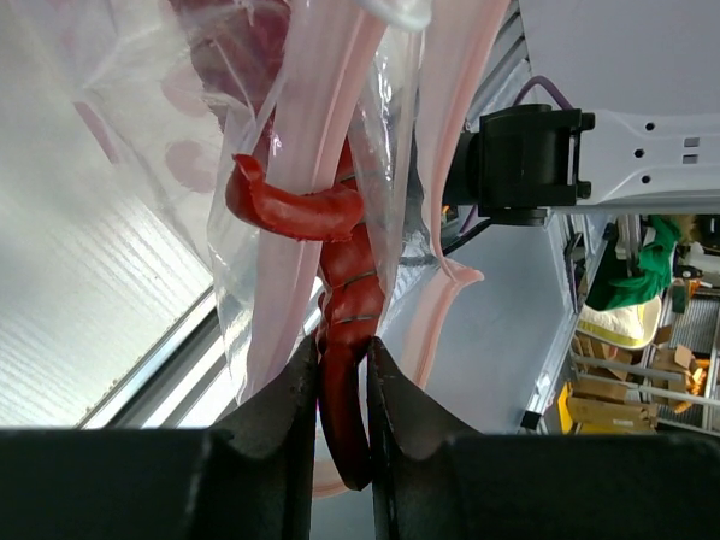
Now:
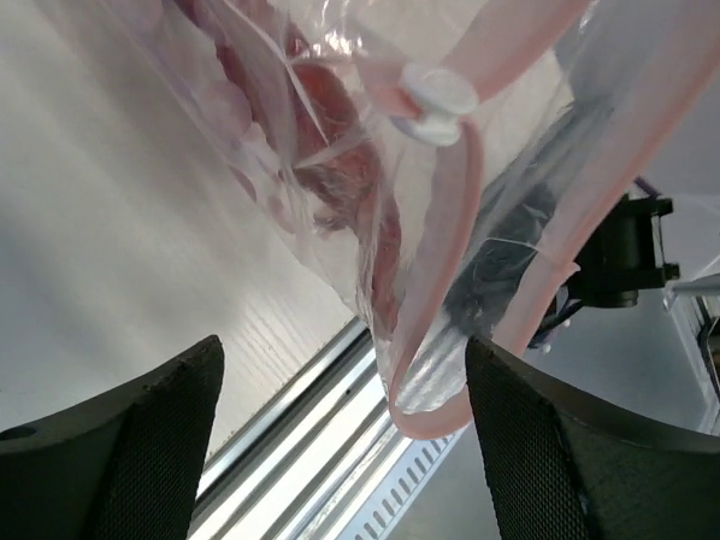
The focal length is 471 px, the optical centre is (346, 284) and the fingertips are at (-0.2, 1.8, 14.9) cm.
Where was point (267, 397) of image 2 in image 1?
[158, 335]
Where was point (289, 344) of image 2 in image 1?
[181, 272]
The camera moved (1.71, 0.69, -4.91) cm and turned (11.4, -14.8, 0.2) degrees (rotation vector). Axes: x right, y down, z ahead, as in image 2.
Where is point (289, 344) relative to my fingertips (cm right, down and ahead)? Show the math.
In image 1: (181, 272)
Lens distortion: small
With the camera's turn undone = (181, 272) rotated by (-11.4, 14.8, -0.2) degrees = (308, 366)
Disparity in y = 366 - 344 = 22 px
Pixels from centre = 366 - 284 = 82 px
Depth = (focal length * move down - pixels from centre * move ahead) / disparity = (471 * 0.69 - 82 * (-4.91)) / 22 = (324.99 - (-402.62)) / 22 = 727.61 / 22 = 33.1 cm
Right of the camera = (x - centre x) * depth / focal length = (289 - 346) * 33.1 / 471 = -4.0 cm
Down from the camera = (y - centre y) * depth / focal length = (344 - 284) * 33.1 / 471 = 4.2 cm
From the fingertips = (right, down, depth) - fingertips = (-4.0, 4.2, 33.1) - (-0.2, 1.8, 14.9) = (-3.8, 2.4, 18.2) cm
Between the fingers? no
